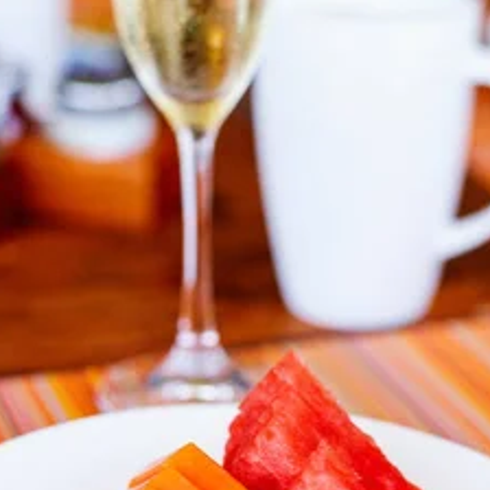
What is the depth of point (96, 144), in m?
1.00
